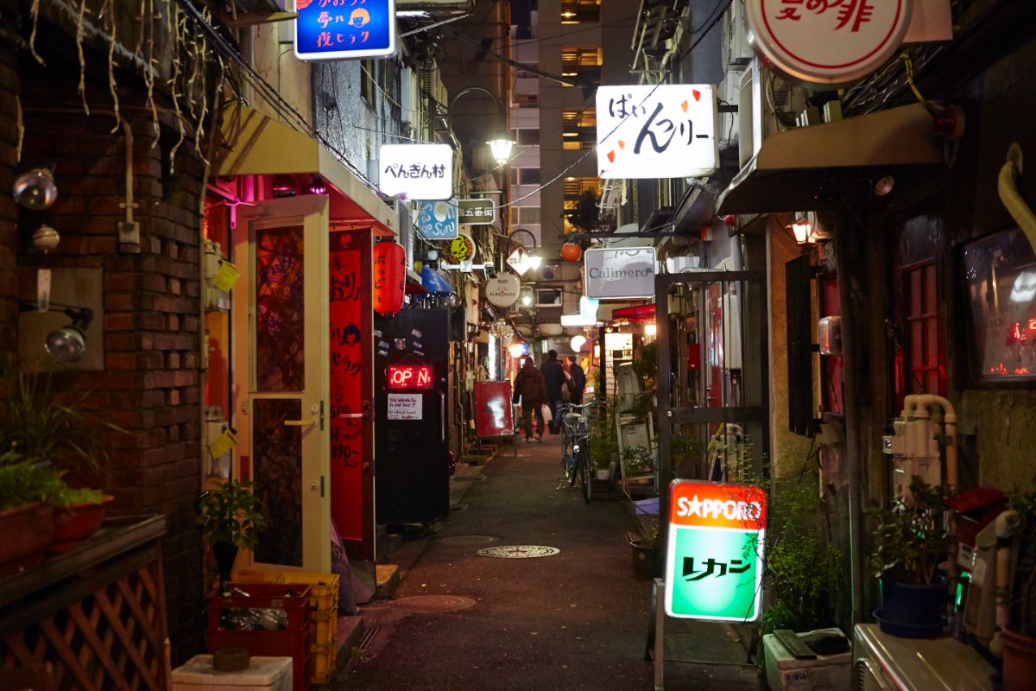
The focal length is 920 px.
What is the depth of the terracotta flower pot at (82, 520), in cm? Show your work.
Edge pixels: (52, 551), (113, 497)
True span ≈ 32.7 cm
Span in pixels = sqrt((113 - 52)^2 + (551 - 497)^2) = 81 px
Depth = focal length * true span / span in pixels = 920 * 32.7 / 81 = 371.4 cm
